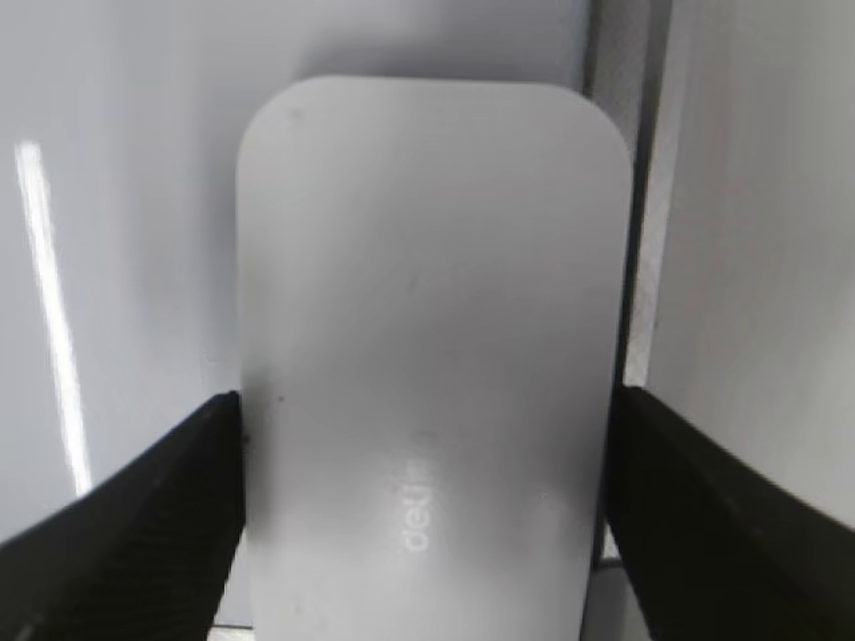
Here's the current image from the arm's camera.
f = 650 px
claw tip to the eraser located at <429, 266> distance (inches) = 1.4
